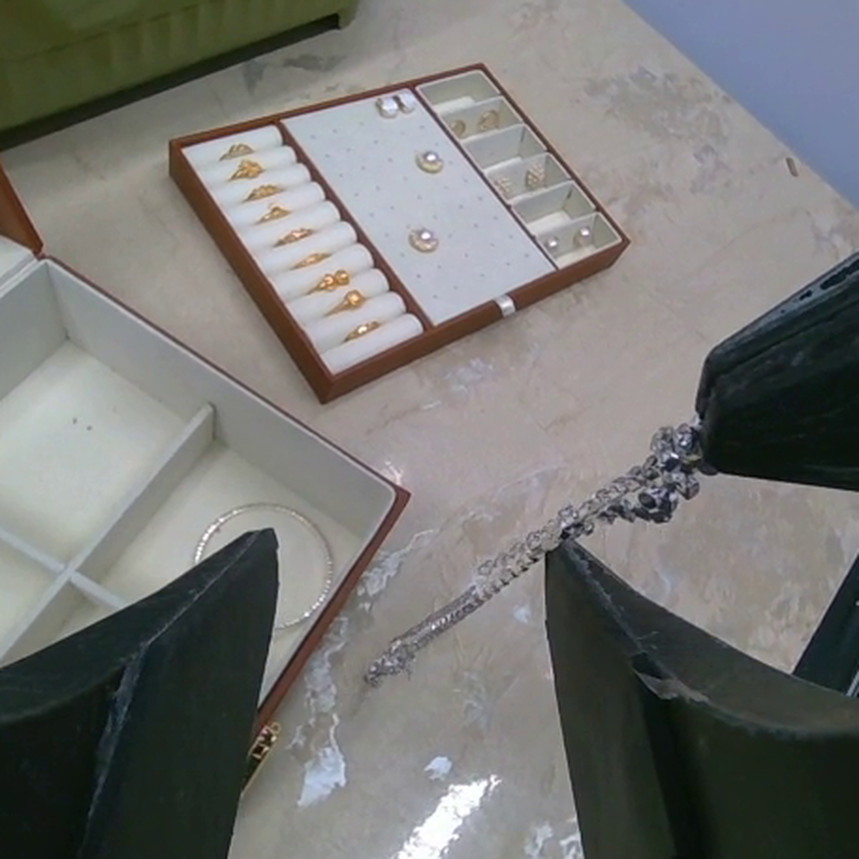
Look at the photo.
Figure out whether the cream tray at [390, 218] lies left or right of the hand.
left

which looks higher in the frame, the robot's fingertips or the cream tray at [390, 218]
the cream tray at [390, 218]

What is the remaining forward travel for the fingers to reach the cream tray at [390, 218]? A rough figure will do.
roughly 0.26 meters

